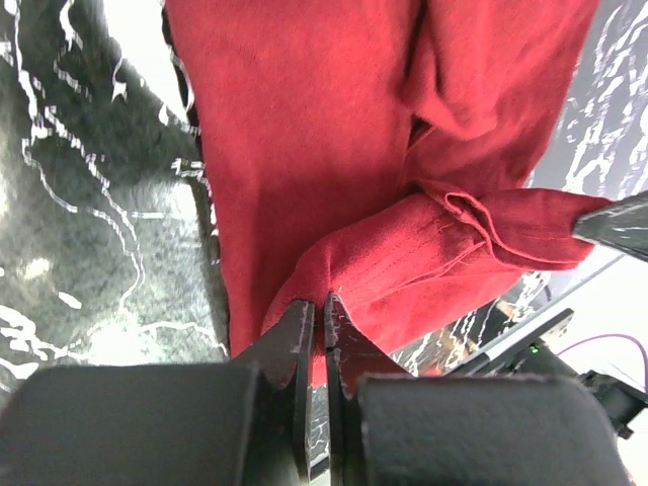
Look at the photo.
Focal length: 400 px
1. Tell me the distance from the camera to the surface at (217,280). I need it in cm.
19.6
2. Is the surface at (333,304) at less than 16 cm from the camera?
yes
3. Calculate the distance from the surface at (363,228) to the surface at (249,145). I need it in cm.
5.8
